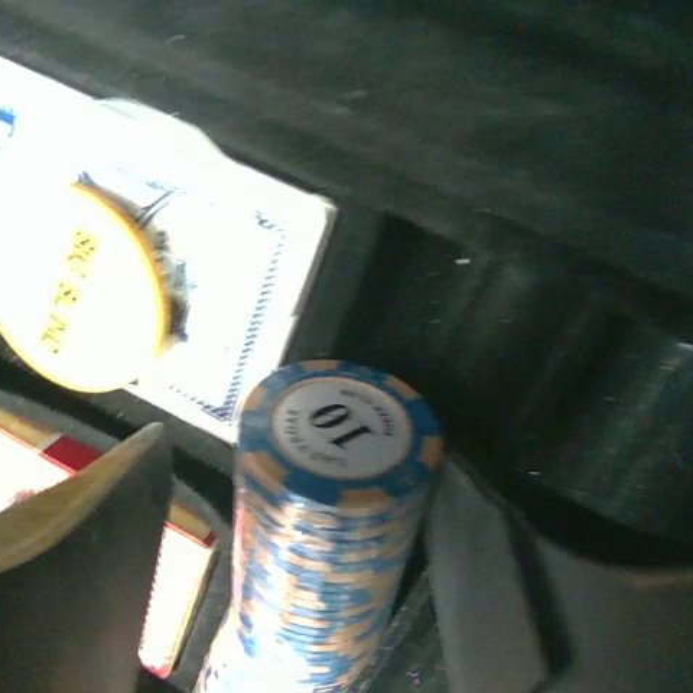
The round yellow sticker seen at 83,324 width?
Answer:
That'd be about 0.038 m.
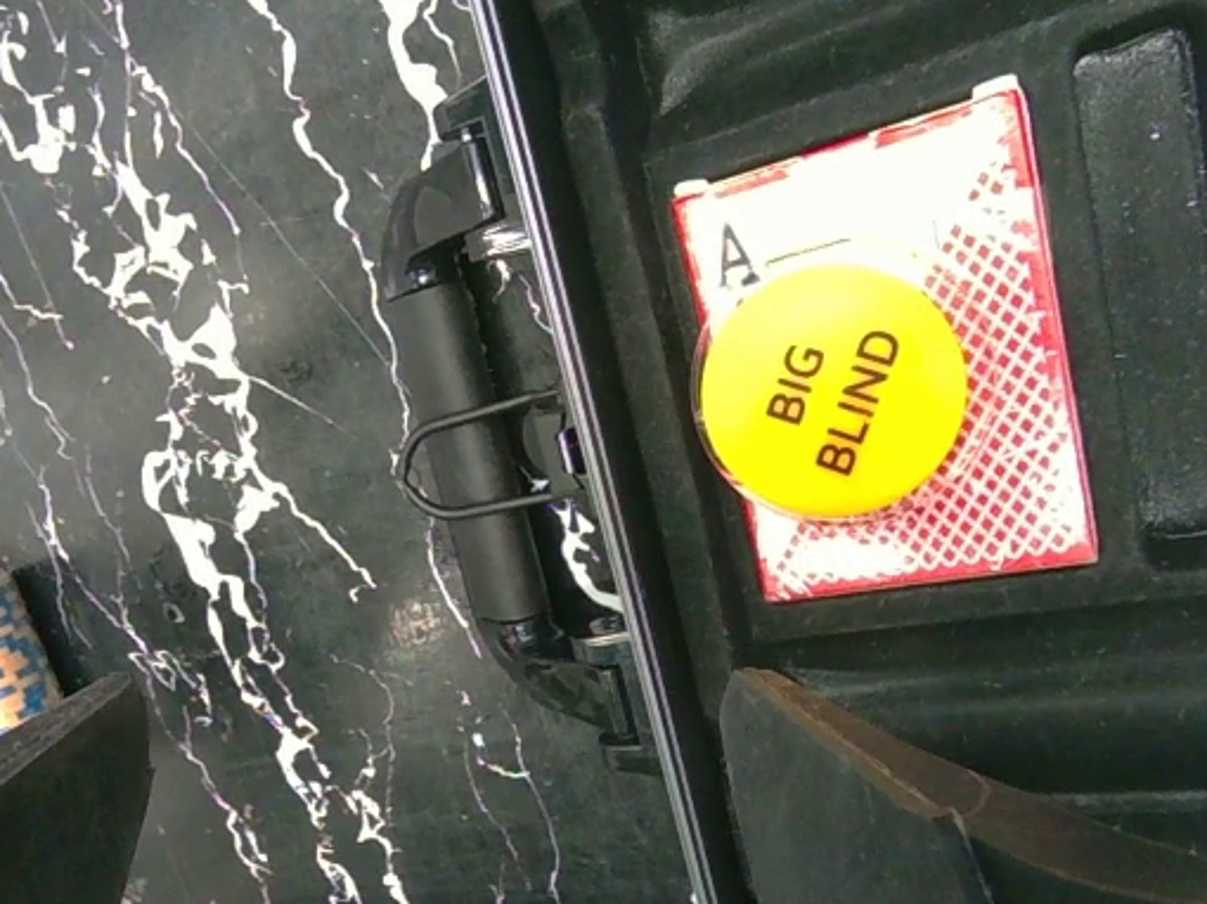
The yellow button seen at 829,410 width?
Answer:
That'd be about 0.049 m.
